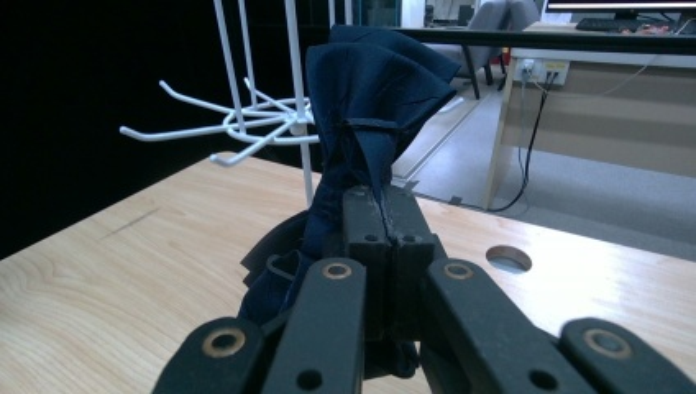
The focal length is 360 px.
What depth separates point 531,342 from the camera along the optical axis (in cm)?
5.3

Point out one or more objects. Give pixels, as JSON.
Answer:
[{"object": "tie", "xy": [361, 105]}]

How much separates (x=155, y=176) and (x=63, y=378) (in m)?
1.077

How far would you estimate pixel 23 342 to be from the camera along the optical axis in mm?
336

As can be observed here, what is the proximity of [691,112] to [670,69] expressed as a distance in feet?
0.523

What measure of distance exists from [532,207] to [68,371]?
5.627ft

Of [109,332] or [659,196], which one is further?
[659,196]

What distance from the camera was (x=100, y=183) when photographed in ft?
3.589

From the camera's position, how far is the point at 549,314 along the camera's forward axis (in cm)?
34.0

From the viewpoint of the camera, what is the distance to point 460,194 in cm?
172.5

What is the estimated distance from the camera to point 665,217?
59.36 inches

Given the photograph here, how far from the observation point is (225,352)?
0.179 feet

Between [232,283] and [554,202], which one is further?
[554,202]

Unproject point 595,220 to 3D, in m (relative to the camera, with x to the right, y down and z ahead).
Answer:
(1.061, 0.103, 1.516)

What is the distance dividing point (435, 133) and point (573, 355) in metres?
2.455

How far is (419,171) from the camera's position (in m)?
1.955

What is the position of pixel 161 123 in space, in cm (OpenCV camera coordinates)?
(-64.2, -25.2, 123.0)

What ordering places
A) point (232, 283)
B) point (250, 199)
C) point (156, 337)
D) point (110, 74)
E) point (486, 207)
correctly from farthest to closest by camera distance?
1. point (486, 207)
2. point (110, 74)
3. point (250, 199)
4. point (232, 283)
5. point (156, 337)
